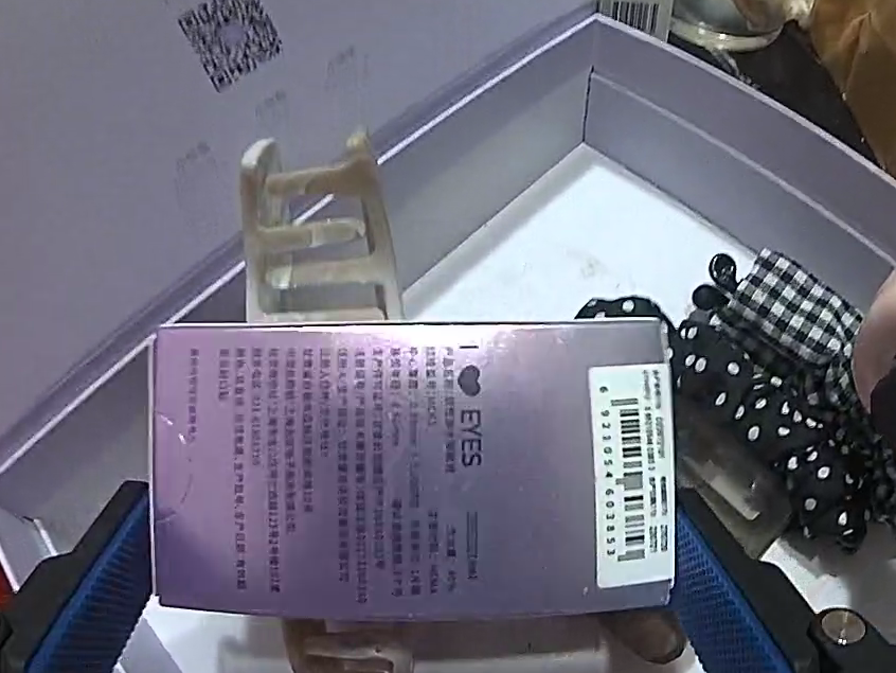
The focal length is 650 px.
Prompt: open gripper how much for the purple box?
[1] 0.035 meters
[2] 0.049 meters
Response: [2] 0.049 meters

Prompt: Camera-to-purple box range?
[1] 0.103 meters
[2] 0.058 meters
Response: [1] 0.103 meters

